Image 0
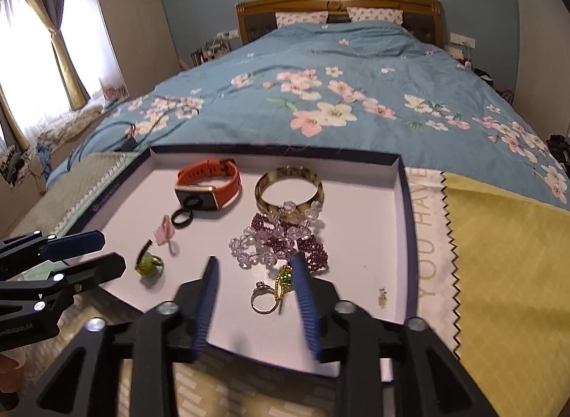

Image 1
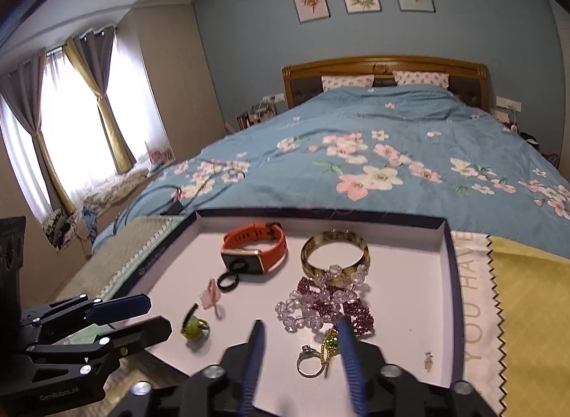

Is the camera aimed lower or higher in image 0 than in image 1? lower
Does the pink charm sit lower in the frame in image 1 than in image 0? yes
